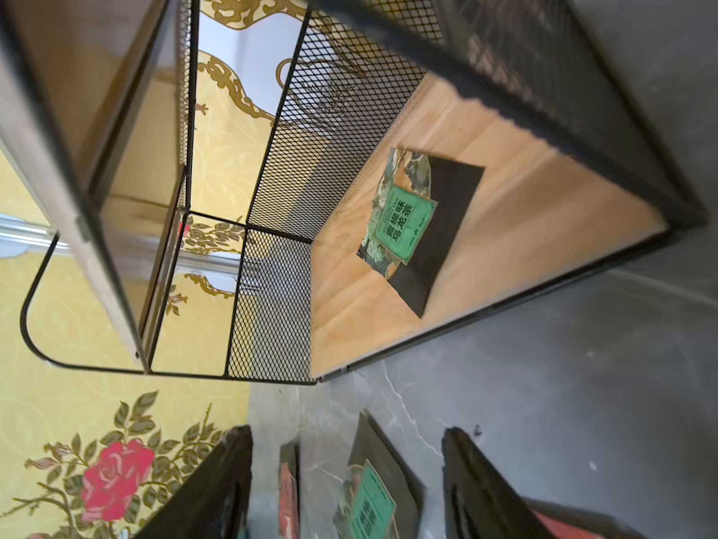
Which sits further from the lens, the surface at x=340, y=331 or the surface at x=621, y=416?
surface at x=340, y=331
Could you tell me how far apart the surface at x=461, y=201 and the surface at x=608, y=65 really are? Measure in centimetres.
7.1
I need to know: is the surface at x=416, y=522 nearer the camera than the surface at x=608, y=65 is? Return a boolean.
False
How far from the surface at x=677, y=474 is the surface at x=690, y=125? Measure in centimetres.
9.5
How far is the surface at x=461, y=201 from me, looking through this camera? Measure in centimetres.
16.6
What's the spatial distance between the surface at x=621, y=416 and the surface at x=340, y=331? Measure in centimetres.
19.3
